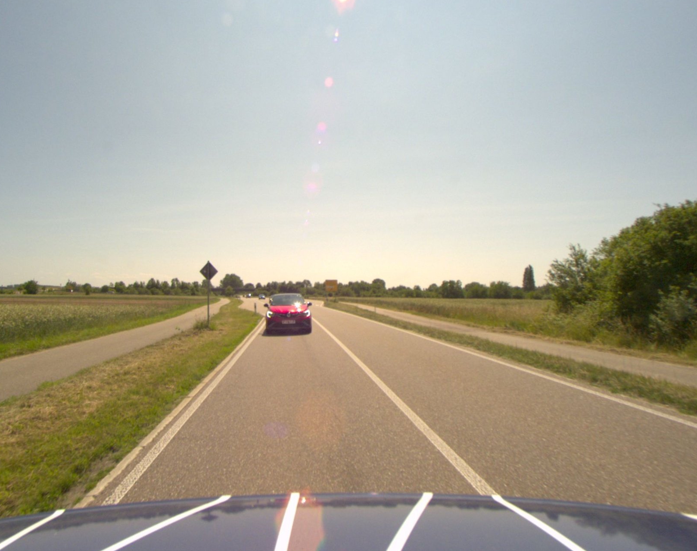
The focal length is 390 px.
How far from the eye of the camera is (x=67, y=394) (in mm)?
6035

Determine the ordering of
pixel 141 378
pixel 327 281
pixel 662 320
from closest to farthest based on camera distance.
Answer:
1. pixel 141 378
2. pixel 662 320
3. pixel 327 281

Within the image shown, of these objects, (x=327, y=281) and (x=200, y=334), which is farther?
(x=327, y=281)

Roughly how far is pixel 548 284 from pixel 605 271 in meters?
3.70

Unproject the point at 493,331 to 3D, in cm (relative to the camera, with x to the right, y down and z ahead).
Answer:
(743, 304, 2193)

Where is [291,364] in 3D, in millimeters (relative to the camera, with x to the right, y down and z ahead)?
(-1411, 2102, 9078)

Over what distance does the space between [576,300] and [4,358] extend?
2679 cm

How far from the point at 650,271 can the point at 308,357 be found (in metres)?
13.5

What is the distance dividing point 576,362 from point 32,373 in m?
14.7

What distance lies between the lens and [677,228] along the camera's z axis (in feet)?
52.7

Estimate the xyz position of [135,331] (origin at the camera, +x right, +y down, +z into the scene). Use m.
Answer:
(-10.16, 2.65, 17.19)

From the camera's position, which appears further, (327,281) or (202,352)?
(327,281)

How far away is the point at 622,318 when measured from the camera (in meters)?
17.4

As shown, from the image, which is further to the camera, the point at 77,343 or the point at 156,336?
the point at 156,336

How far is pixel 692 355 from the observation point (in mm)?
12882

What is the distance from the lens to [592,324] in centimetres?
1775

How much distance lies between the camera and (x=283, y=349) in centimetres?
1149

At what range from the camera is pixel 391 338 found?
13877mm

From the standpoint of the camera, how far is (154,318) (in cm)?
2416

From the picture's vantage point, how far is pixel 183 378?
23.9 ft

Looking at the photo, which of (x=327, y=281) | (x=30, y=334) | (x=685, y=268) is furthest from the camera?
(x=327, y=281)

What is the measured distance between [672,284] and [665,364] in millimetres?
4469

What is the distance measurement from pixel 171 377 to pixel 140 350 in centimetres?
551
